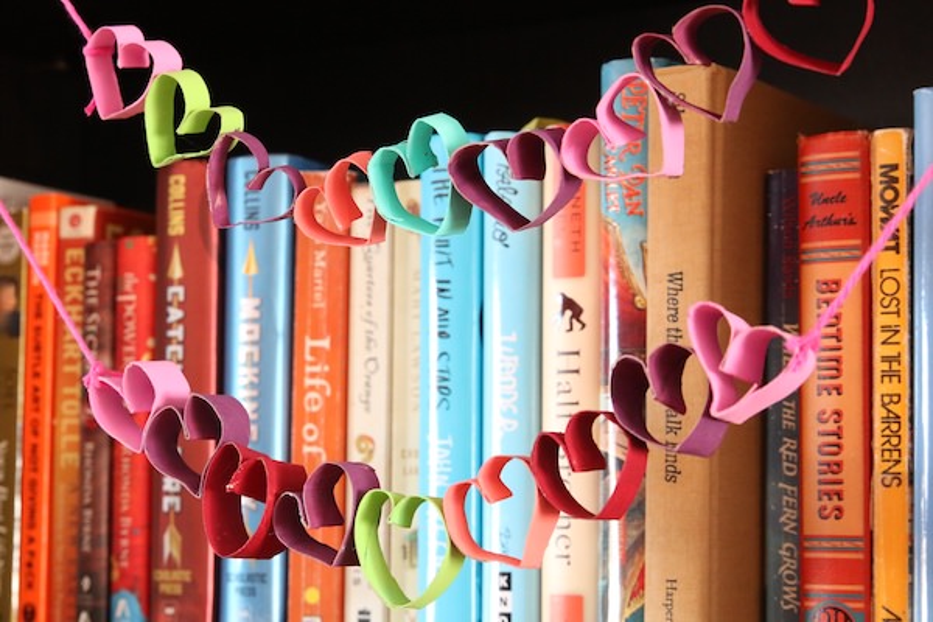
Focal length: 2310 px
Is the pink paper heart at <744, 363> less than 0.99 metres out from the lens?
Yes

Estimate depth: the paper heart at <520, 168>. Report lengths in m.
0.857 metres

